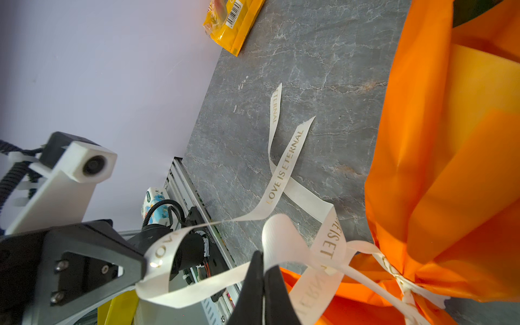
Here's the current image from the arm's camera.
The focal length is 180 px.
Q1. Can you see if the yellow snack bag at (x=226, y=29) is left of the fingertips?
(A) Yes (B) No
A1. (A)

Q2. Please estimate how far the yellow snack bag lies ahead of the gripper tips along its pointing axis.
(A) 40.0cm (B) 57.9cm (C) 84.0cm (D) 27.6cm
A2. (A)

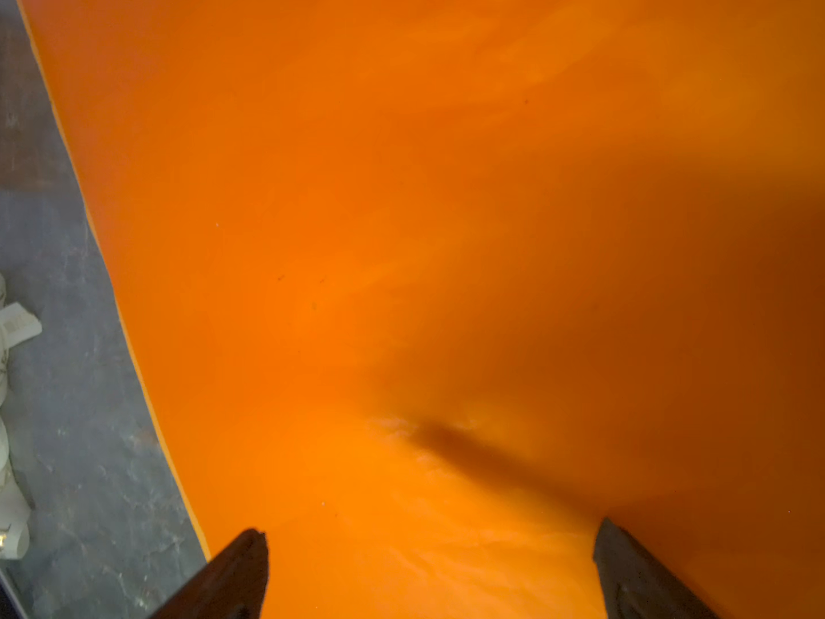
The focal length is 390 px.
Q3. Can you see if the orange paper sheet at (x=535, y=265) is left of the fingertips?
(A) No (B) Yes
A3. (A)

Q4. Please estimate how far the orange paper sheet lies ahead of the gripper tips along its pointing axis.
(A) 3.4cm (B) 1.9cm
A4. (A)

